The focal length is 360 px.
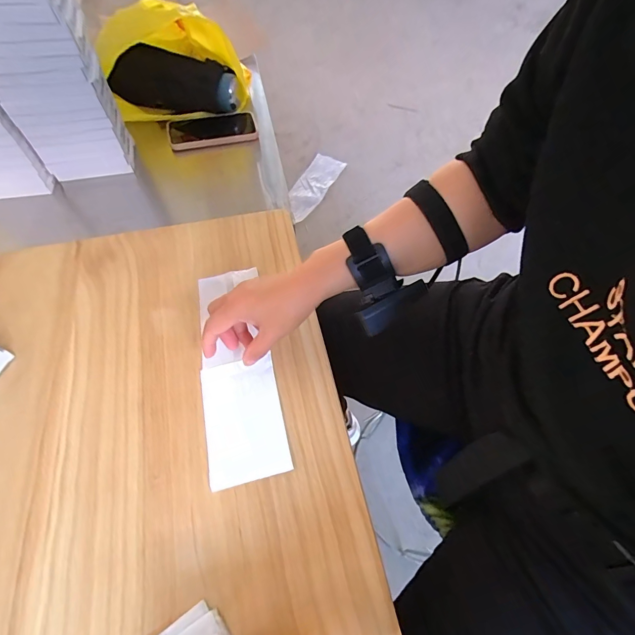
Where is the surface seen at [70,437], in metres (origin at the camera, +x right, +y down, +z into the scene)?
(-0.247, 0.120, 0.367)

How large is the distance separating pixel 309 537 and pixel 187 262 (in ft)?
1.177

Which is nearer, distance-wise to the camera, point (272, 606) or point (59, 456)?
point (272, 606)

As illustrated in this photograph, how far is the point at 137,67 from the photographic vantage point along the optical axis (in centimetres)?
62.9

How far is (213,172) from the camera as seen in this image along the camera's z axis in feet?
2.387

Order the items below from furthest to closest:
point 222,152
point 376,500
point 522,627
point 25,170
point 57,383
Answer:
1. point 376,500
2. point 222,152
3. point 25,170
4. point 57,383
5. point 522,627

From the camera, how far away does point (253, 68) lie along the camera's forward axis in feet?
2.743

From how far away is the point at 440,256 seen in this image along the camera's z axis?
0.331m

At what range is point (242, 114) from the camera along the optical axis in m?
0.746

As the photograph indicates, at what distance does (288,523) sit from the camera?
329mm

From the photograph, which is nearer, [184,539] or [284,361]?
[184,539]

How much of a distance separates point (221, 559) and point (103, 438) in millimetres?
167

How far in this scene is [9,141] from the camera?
21.54 inches

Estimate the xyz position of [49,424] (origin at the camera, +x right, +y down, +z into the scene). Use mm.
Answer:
(-272, 108, 372)

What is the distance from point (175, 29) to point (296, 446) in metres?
0.797

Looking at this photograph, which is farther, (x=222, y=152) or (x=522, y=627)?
(x=222, y=152)

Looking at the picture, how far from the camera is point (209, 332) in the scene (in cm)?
35.6

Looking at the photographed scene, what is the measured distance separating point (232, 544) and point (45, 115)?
62.4 centimetres

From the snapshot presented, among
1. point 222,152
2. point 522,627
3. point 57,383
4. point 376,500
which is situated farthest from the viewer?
point 376,500

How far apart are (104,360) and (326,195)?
1068 millimetres

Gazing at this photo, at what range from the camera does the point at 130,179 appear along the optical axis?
666 mm

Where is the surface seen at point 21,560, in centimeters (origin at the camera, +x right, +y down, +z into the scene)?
(-25.4, 20.8, 31.7)

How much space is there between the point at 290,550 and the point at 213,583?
0.224ft
